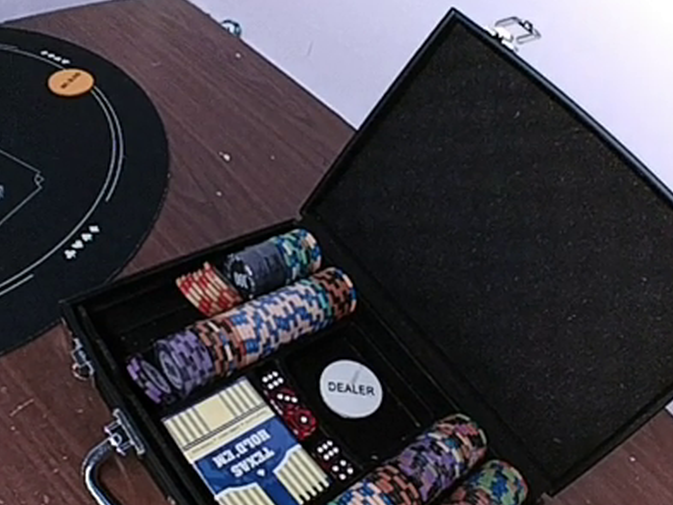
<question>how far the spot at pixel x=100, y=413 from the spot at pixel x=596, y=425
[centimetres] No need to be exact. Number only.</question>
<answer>33</answer>
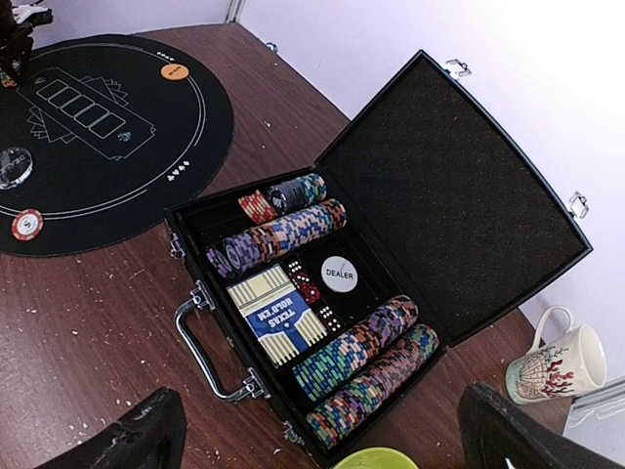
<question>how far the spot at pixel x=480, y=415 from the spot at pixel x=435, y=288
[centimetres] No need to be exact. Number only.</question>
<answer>31</answer>
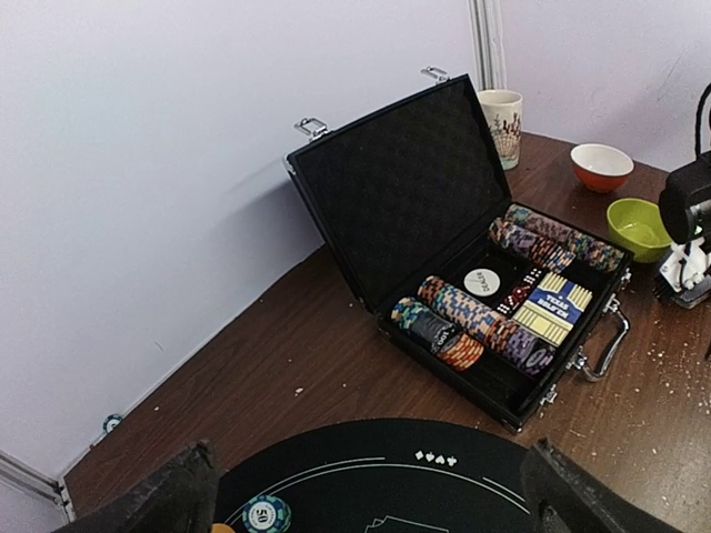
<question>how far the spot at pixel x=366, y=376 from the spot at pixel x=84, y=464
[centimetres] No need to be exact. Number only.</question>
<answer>43</answer>
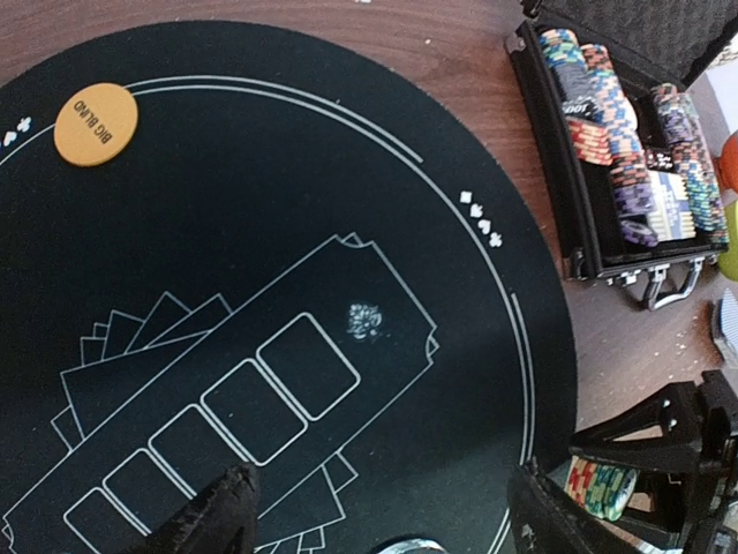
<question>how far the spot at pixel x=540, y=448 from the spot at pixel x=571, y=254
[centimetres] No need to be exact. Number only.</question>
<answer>13</answer>
